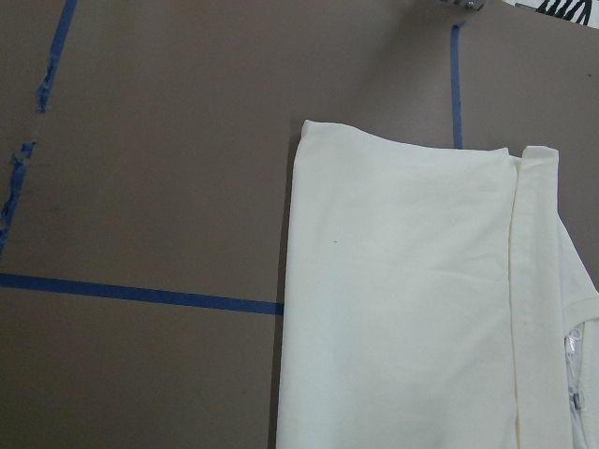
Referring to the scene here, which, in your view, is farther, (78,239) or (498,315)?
(498,315)

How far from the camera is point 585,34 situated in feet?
1.831

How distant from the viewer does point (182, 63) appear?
16.16 inches

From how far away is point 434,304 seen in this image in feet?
1.300

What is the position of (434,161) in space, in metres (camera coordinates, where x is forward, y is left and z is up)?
(0.440, -0.136, 0.067)

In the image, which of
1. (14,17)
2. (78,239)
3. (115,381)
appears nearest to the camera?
(115,381)

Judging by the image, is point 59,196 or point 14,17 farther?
point 14,17

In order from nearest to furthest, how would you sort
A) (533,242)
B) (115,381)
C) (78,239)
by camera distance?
(115,381)
(78,239)
(533,242)

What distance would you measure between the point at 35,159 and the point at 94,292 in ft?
0.400

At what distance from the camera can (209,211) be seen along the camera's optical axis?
0.375 m

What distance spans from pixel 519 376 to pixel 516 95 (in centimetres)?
30.9

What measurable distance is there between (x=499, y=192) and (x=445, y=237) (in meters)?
0.084

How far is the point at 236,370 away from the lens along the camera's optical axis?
0.341 meters

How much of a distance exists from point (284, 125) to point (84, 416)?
29.1cm

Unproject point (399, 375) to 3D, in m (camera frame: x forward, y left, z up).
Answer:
(0.367, -0.084, -0.125)

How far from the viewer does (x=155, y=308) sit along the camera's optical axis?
341mm

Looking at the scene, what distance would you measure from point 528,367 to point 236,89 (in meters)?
0.372

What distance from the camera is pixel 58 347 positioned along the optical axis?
318 mm

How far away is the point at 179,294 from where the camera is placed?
0.348 metres

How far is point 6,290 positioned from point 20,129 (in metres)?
0.134

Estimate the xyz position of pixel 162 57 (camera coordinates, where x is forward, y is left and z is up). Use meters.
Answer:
(0.407, 0.129, 0.159)

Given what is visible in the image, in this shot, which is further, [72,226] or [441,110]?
[441,110]

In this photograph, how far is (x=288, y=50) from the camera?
44.3cm
